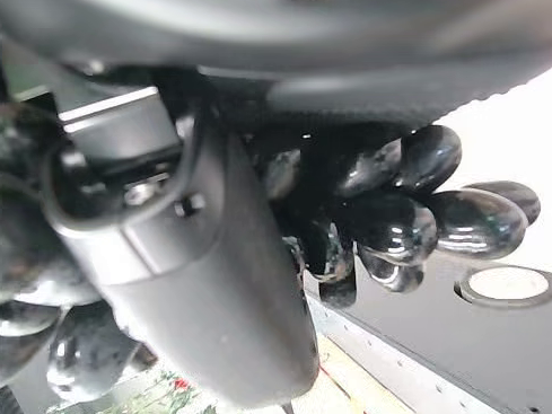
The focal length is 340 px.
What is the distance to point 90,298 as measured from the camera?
2.99 inches

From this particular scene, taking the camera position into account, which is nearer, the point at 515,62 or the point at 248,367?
the point at 515,62

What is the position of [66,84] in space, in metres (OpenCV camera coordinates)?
(-0.033, -0.019, 0.056)

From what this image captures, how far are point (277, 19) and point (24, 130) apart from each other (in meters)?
0.054

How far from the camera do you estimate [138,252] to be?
0.177 ft

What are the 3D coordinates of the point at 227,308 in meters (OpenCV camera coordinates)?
(-0.010, 0.020, 0.067)

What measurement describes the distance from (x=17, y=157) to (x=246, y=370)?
0.066 meters

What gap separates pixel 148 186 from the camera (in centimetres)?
5.7

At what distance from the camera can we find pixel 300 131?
88 millimetres

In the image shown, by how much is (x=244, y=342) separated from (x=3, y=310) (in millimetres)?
55

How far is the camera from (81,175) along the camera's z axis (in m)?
0.060

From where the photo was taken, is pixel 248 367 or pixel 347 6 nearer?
pixel 347 6

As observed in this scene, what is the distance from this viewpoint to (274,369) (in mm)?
84

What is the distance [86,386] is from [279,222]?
2.74 inches

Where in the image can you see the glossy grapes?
(415, 219)

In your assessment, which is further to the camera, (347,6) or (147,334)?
(147,334)

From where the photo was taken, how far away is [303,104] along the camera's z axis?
0.062 meters

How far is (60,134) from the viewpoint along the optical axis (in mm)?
68
